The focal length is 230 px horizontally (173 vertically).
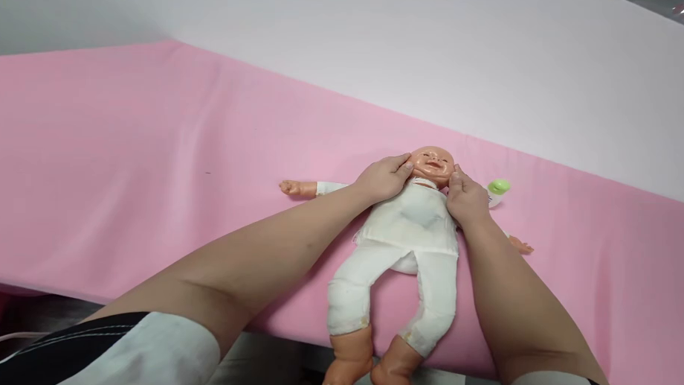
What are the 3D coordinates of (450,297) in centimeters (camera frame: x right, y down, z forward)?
(13.6, 17.8, 26.8)

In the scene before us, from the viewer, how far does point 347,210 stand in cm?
35.1

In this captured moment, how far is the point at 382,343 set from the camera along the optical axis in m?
0.28

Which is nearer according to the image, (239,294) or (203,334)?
(203,334)

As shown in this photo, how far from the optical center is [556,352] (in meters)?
0.20

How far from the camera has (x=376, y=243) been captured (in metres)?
0.33

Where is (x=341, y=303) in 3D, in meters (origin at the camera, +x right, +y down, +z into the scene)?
(0.002, 0.166, 0.274)

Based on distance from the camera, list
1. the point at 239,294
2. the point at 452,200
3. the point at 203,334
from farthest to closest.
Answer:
the point at 452,200 → the point at 239,294 → the point at 203,334

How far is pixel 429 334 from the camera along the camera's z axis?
244 millimetres

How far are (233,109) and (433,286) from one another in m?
0.66

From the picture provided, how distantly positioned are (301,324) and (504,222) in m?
0.47

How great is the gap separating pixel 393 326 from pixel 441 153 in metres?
0.38

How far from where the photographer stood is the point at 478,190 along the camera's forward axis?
13.80 inches

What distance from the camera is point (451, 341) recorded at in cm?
28.2

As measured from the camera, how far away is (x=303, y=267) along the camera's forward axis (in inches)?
12.65

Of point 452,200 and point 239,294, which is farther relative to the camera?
point 452,200

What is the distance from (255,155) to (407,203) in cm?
33.2

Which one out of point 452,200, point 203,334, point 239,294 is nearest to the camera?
point 203,334

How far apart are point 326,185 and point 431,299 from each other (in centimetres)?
28.5

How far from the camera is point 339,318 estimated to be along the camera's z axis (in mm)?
267

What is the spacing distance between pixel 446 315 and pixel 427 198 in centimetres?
22.2

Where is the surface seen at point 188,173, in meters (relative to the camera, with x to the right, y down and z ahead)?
(-0.244, -0.042, 0.484)
